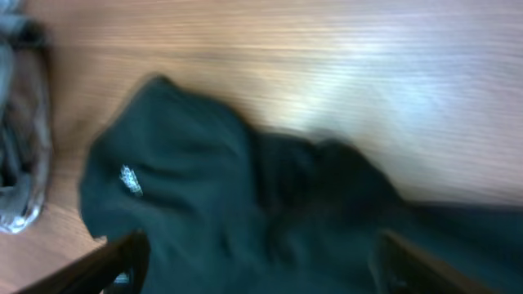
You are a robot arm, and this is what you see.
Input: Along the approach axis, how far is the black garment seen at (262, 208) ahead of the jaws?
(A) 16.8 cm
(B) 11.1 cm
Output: (B)
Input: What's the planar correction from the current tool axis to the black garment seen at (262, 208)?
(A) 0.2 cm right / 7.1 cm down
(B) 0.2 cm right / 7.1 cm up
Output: (A)
